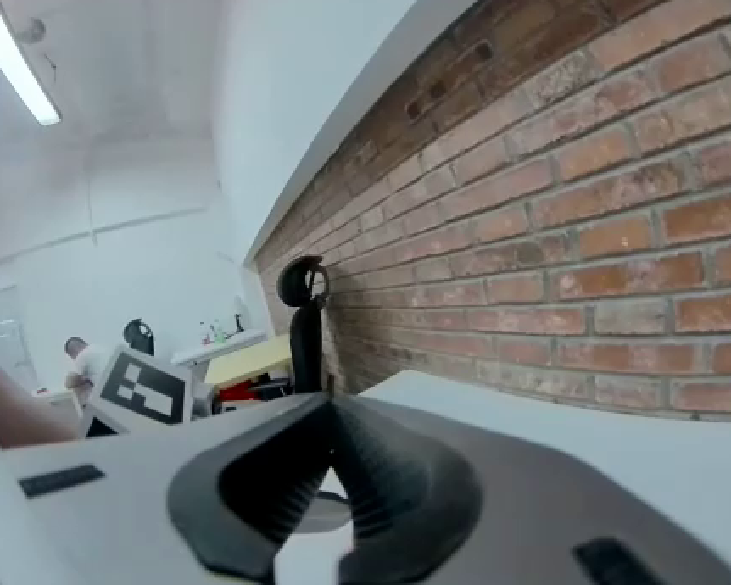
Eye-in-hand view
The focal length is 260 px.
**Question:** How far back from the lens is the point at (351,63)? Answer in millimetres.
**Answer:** Somewhere near 365mm.

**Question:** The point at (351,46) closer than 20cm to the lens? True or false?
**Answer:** false

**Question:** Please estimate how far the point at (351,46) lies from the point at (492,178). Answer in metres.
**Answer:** It comes to 0.35m.

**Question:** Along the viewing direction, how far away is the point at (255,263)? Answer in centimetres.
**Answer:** Roughly 216cm from the viewpoint.

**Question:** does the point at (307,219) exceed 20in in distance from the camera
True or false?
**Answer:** true

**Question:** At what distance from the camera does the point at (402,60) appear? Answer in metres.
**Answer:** About 0.35m from the camera.

